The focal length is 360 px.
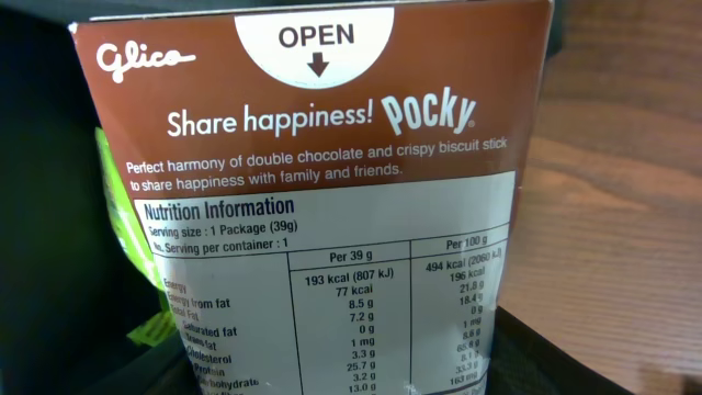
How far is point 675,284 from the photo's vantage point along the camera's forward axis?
19.1 centimetres

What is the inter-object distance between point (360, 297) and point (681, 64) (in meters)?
0.207

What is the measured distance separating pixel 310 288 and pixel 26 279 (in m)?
0.166

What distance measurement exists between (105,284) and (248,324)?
18.9 cm

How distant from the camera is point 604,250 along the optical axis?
0.192m

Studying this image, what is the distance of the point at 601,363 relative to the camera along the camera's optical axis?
0.205m

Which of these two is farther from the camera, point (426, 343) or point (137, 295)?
point (137, 295)

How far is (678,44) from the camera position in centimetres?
16.8

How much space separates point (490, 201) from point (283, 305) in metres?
0.040

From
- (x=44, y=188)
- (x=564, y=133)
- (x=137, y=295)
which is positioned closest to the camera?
(x=44, y=188)

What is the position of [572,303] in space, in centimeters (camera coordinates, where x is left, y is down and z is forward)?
(-12.7, 6.1, 20.0)

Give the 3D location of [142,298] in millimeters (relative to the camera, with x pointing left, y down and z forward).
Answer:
(128, 64, 220)

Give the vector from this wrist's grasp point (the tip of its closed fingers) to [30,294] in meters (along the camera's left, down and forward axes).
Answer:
(0.142, 0.009, 0.063)

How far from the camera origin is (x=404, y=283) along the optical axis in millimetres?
63

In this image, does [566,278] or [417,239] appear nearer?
[417,239]

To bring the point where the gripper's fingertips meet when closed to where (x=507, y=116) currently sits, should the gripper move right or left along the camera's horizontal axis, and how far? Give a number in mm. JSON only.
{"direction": "right", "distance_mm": 26}

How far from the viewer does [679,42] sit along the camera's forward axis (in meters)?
0.167

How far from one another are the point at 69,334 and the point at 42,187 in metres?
0.080

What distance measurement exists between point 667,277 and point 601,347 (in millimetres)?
52

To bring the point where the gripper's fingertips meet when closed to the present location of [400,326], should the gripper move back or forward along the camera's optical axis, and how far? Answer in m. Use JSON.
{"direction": "back", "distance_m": 0.030}

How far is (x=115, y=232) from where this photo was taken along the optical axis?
0.189 metres

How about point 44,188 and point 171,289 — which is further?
point 44,188

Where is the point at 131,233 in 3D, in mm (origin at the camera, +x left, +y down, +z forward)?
(108, 19, 177)

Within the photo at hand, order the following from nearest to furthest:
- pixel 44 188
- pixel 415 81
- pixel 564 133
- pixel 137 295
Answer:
pixel 415 81
pixel 44 188
pixel 564 133
pixel 137 295

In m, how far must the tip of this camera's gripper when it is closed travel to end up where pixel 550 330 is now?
0.166

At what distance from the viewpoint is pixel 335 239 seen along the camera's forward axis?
0.197 feet

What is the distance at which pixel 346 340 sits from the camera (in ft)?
0.212
